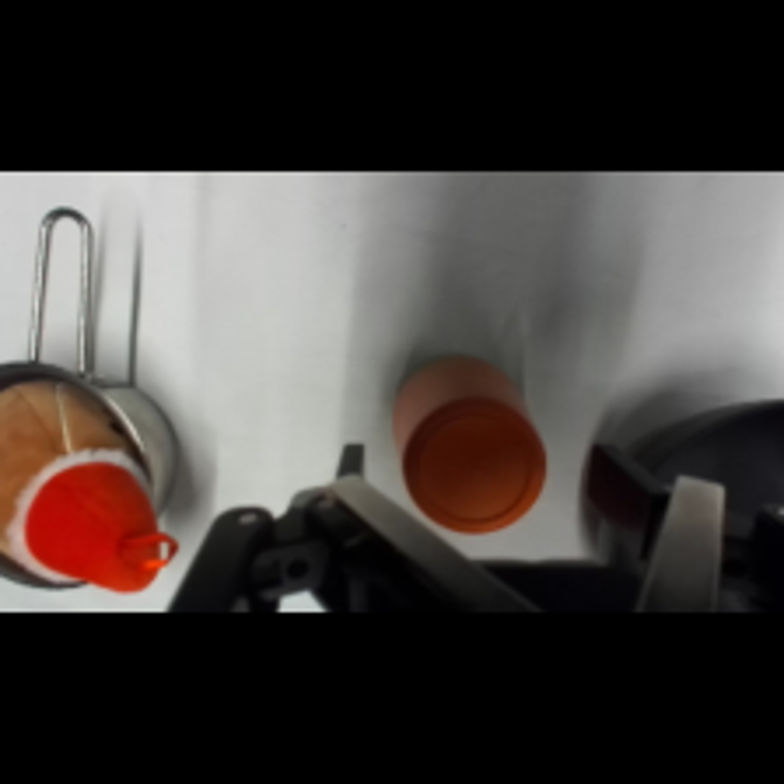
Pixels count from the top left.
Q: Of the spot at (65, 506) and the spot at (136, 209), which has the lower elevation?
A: the spot at (136, 209)
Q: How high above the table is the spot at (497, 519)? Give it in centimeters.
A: about 9 centimeters
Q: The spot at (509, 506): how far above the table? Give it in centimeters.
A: about 9 centimeters
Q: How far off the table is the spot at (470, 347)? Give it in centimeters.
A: about 0 centimeters
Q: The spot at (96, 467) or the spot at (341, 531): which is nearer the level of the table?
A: the spot at (96, 467)
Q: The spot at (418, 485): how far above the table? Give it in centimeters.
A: about 9 centimeters
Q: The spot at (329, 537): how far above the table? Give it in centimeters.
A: about 17 centimeters
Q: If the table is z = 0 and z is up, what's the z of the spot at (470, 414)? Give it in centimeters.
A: about 9 centimeters
